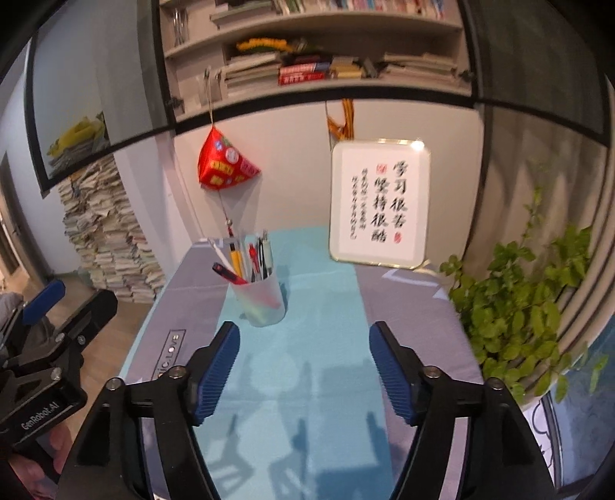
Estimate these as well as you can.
When pixel (258, 73) and pixel (336, 157) are compared by distance to the camera, the closer is pixel (336, 157).
Between pixel (415, 185) and pixel (447, 124), the one more in the foreground is pixel (415, 185).
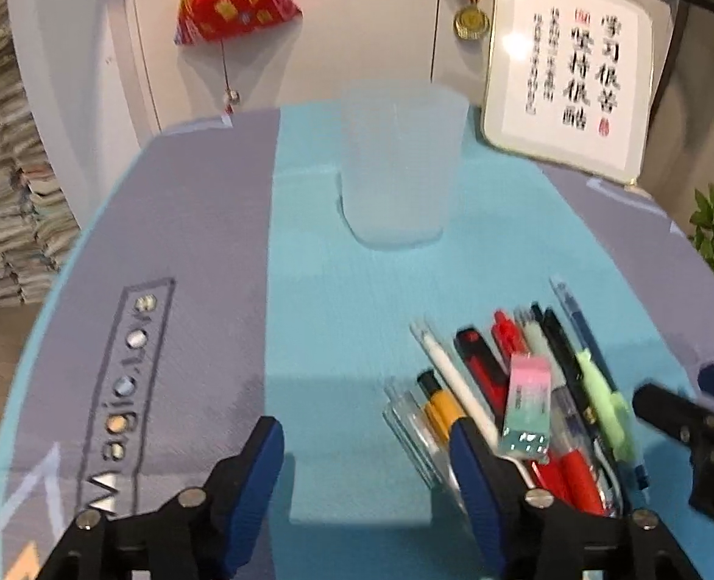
When pixel (424, 28) and pixel (470, 552) are compared by distance to the camera, the closer is pixel (470, 552).
Between pixel (390, 33) and pixel (269, 142), the one more in the foreground is pixel (269, 142).
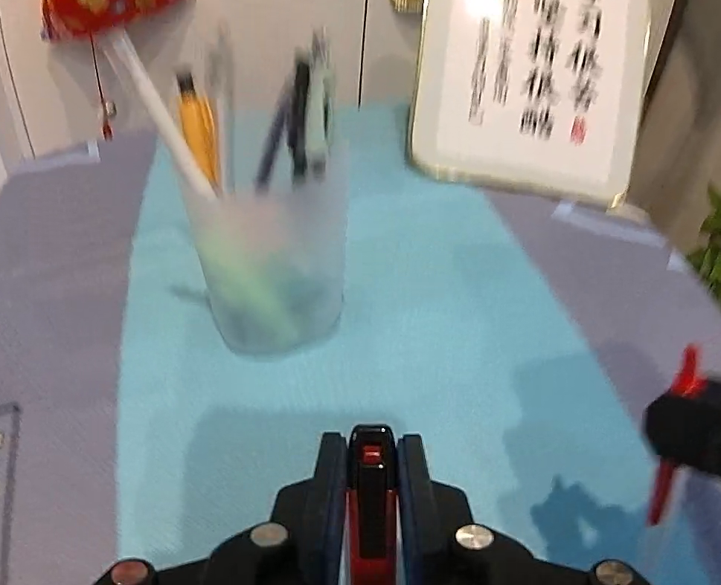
When pixel (125, 534) and pixel (97, 33) are compared by distance to the camera, the closer is pixel (125, 534).
Between pixel (600, 213) and pixel (84, 297), the one more in the foreground is pixel (84, 297).
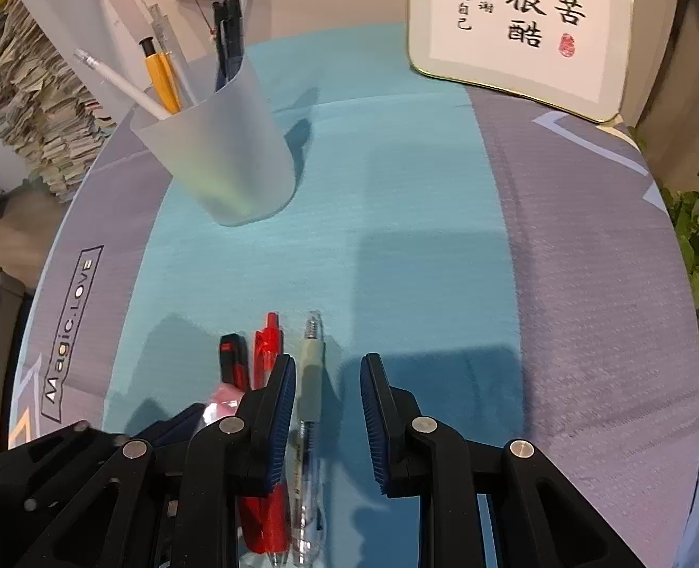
When pixel (310, 39) and pixel (310, 464) are compared by distance to the camera, the closer is pixel (310, 464).
Between pixel (378, 384) and pixel (177, 104), the one more in the foreground is pixel (378, 384).
